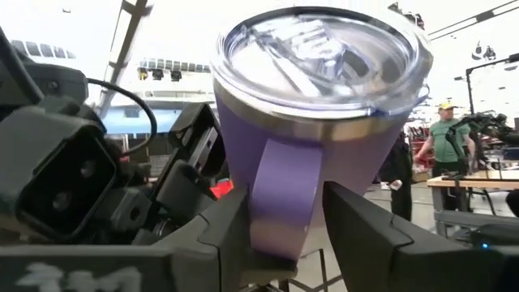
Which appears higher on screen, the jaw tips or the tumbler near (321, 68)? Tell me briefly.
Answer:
In the picture, the tumbler near (321, 68) appears higher than the jaw tips.
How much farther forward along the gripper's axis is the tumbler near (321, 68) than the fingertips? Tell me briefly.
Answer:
Around 1.2 cm forward.
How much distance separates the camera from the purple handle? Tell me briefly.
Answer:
The camera is 8.8 cm from the purple handle.
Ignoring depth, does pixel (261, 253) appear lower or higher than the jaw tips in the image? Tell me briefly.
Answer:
In the image, pixel (261, 253) appears lower than the jaw tips.
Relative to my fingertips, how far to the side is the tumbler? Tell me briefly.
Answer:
About 1.4 cm right.
